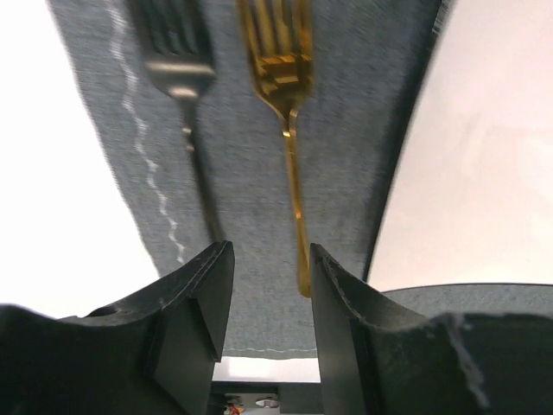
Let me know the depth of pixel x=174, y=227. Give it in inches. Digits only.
7.8

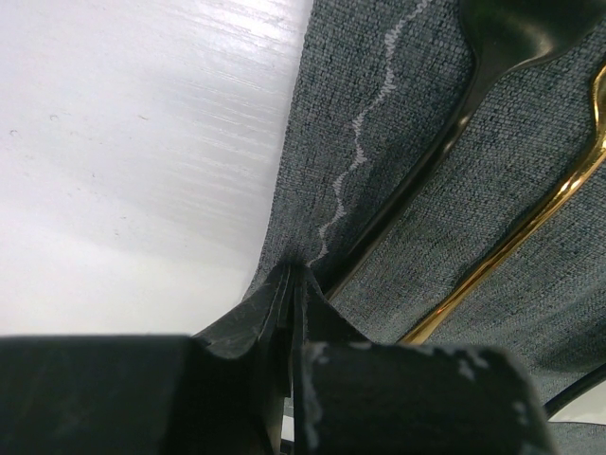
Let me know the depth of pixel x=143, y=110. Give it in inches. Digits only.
4.2

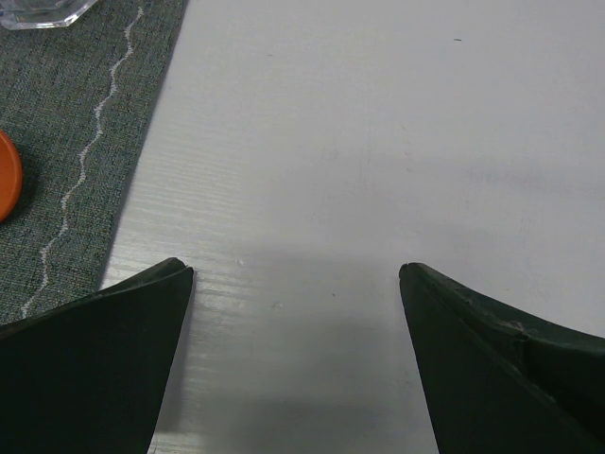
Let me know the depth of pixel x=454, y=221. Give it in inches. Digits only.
6.9

